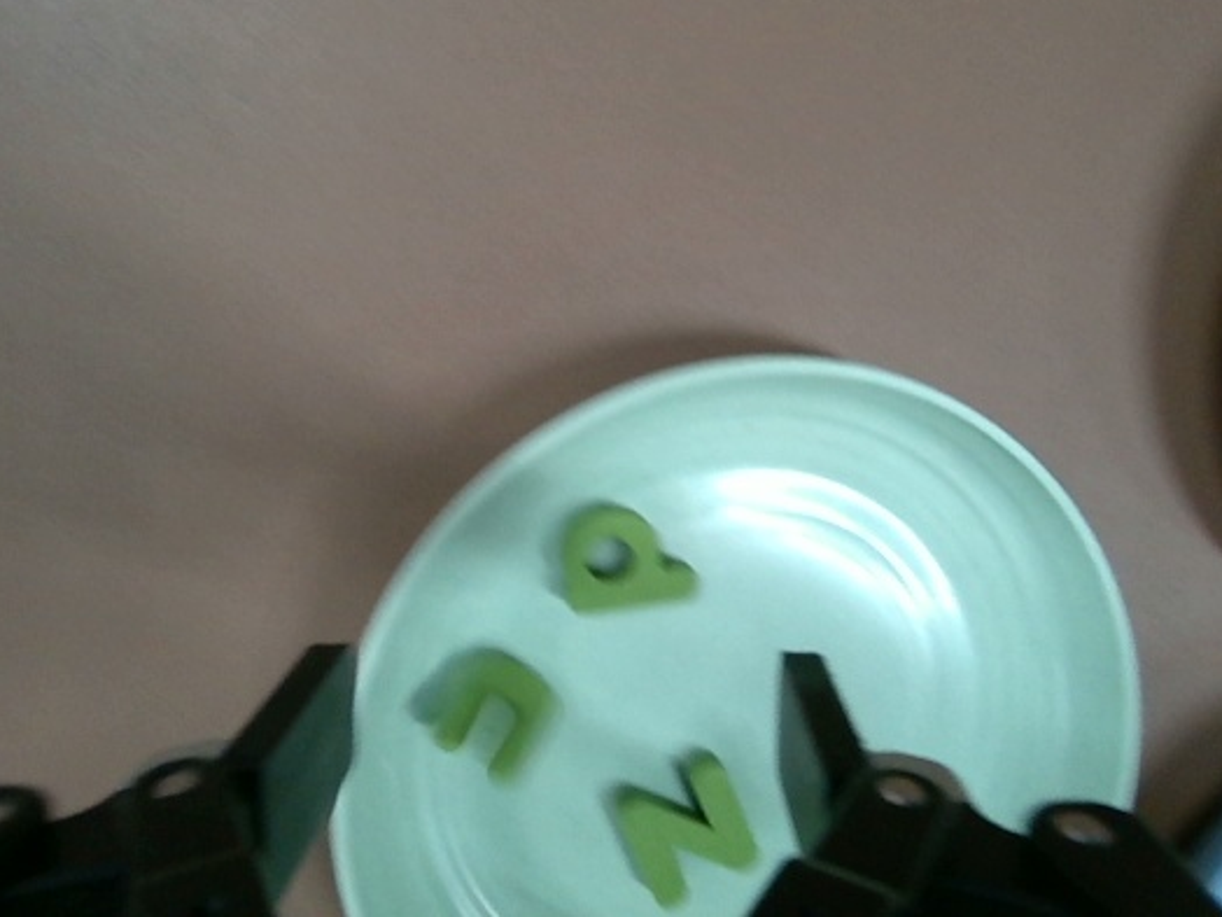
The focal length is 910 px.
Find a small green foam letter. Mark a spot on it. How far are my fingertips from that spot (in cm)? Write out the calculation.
Where the fingertips would meet: at (566, 708), depth ≈ 16.4 cm
Small green foam letter: at (658, 829), depth ≈ 22.7 cm
Ahead = object depth − fingertip depth = 22.7 − 16.4 = 6.3 cm
Right of the fingertips ≈ 1.9 cm
Down from the fingertips ≈ 5.4 cm
Straight-line distance = √(ahead² + right² + down²) = √(6.3² + 1.9² + 5.4²) = 8.5 cm
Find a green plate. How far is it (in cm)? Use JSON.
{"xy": [852, 519], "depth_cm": 23.3}
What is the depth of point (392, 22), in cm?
20.8
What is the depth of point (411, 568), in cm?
19.1
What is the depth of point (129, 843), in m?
0.10
